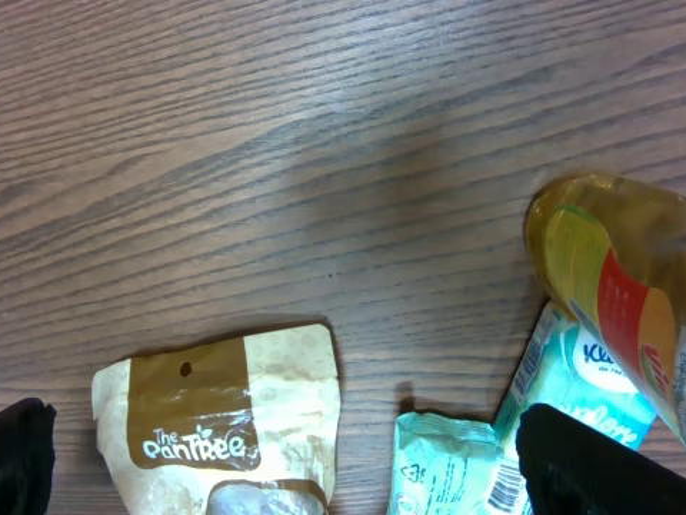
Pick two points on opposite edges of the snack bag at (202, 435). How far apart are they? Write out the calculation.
Actual span ≈ 13.1 cm
Endpoints: (101, 451), (337, 416)
Apparent span = √((337 - 101)² + (451 - 416)²) = 239 px
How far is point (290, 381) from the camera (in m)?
0.233
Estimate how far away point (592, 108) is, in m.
0.187
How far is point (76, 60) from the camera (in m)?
0.223
